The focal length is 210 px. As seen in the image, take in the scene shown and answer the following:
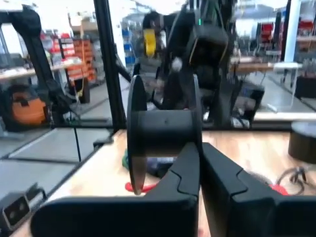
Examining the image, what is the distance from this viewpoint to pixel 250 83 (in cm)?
29.2

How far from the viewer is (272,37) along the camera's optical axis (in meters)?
4.122

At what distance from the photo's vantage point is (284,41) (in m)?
2.953

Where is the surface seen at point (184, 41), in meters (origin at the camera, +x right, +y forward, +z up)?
(0.039, 0.311, 0.113)

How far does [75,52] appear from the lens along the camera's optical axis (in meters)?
4.444

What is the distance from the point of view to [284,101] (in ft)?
11.230

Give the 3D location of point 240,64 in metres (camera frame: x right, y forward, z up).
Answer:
(0.857, 2.121, 0.561)

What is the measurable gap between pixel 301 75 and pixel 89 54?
4.132 metres

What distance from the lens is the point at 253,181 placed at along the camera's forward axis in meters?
0.065

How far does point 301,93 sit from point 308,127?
3.779 m

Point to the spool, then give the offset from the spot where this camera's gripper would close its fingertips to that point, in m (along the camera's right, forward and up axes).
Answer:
(160, 135), offset (-0.018, 0.007, 0.009)

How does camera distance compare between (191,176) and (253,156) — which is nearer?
(191,176)

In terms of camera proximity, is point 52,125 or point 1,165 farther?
point 1,165

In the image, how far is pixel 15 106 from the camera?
2919 mm

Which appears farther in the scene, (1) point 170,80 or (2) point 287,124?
(2) point 287,124

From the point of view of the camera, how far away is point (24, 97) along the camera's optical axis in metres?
2.911

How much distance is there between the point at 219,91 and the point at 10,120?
3375 mm

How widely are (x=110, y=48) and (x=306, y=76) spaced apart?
12.926 feet
